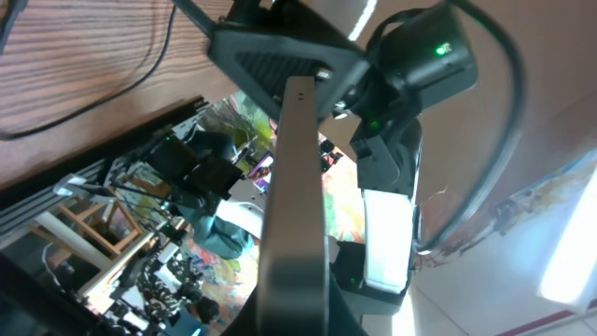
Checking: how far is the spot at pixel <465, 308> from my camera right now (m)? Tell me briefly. The spot at pixel <465, 308> has a depth from the camera of 2.306 metres.
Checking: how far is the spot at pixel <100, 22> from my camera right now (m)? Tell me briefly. The spot at pixel <100, 22> has a depth from the camera of 0.233 metres.
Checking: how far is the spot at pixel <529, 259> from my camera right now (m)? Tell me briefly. The spot at pixel <529, 259> has a depth from the camera of 2.067 metres.
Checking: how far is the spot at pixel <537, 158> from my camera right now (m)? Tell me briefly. The spot at pixel <537, 158> has a depth from the camera of 0.820 metres.
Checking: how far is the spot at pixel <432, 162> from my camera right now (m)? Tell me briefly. The spot at pixel <432, 162> has a depth from the camera of 0.889 metres.
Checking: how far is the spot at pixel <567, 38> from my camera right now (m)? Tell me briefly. The spot at pixel <567, 38> has a depth from the camera of 0.677 metres.
